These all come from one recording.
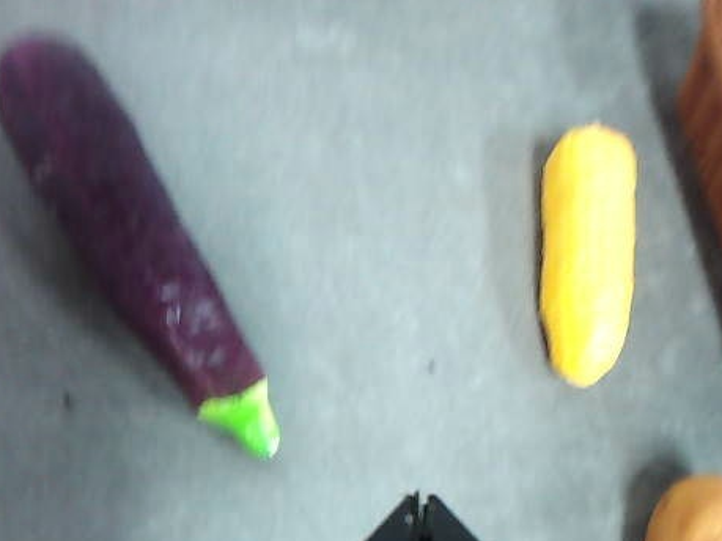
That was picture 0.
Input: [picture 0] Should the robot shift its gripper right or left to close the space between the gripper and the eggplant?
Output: left
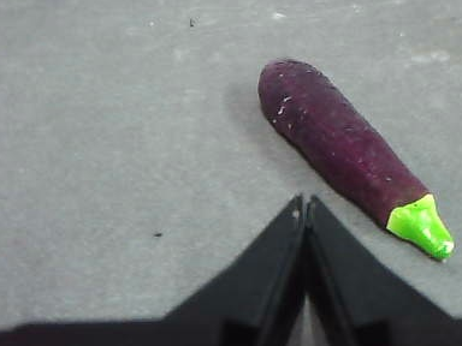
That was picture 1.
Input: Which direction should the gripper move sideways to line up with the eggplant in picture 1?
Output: right
